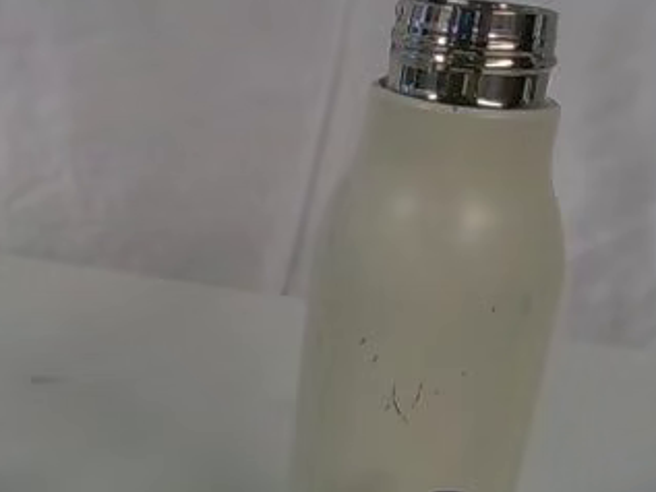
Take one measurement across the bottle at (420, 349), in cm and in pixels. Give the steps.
Real span ≈ 6.4 cm
Edges: (308, 336), (542, 365)
Apparent span = √((542 - 308)² + (365 - 336)²) = 236 px
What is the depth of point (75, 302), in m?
0.551
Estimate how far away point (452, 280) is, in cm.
20.2
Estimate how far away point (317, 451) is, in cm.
23.8
